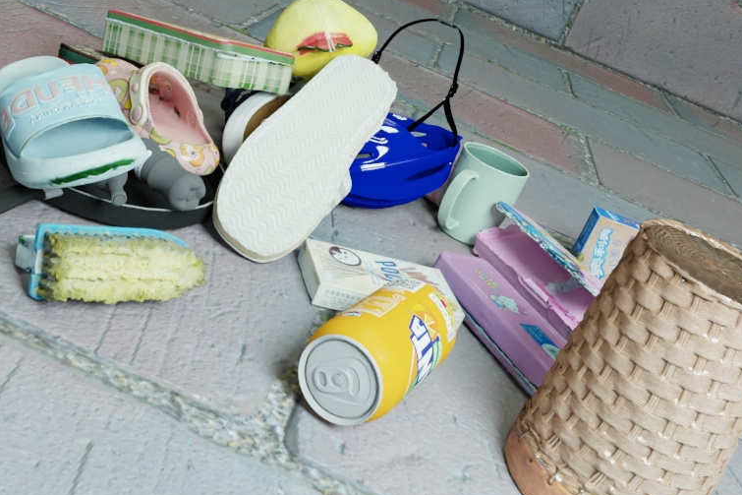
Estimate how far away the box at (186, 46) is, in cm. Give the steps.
Edges: (104, 30), (292, 78)
Real size across the view ≈ 21.1 cm
Apparent size = √((292 − 104)² + (78 − 30)²) = 194 px
Focal length ≈ 900 px
Distance from the camera = focal length × real size / apparent size = 900 × 21.1 / 194 = 97.9 cm
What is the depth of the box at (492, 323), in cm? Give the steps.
Edges: (438, 256), (548, 369)
Real size across the view ≈ 15.3 cm
Apparent size = √((548 − 438)² + (369 − 256)²) = 158 px
Distance from the camera = focal length × real size / apparent size = 900 × 15.3 / 158 = 87.2 cm
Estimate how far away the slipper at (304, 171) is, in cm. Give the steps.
Edges: (386, 72), (227, 244)
Real size across the view ≈ 23.6 cm
Apparent size = √((386 − 227)² + (244 − 72)²) = 234 px
Distance from the camera = focal length × real size / apparent size = 900 × 23.6 / 234 = 90.8 cm
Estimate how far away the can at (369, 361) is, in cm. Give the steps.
Edges: (311, 409), (438, 290)
Real size across the view ≈ 13.6 cm
Apparent size = √((438 − 311)² + (409 − 290)²) = 174 px
Distance from the camera = focal length × real size / apparent size = 900 × 13.6 / 174 = 70.3 cm
